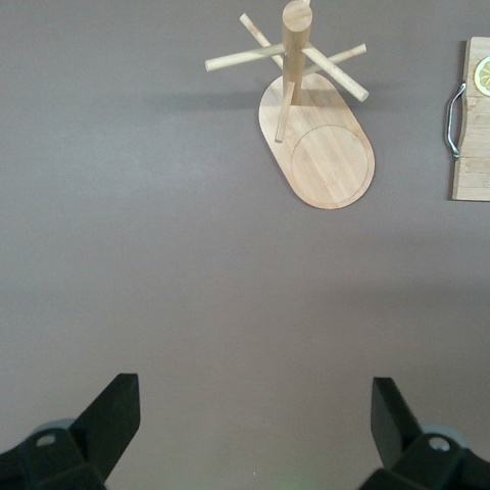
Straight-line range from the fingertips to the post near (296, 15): 294mm.
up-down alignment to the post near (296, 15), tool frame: 236mm up.
